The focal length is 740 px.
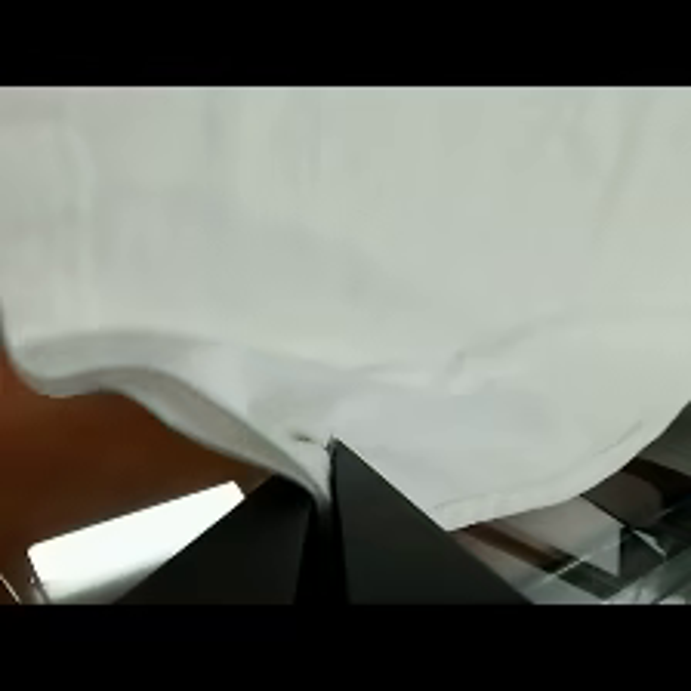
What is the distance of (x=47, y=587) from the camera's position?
0.211 m
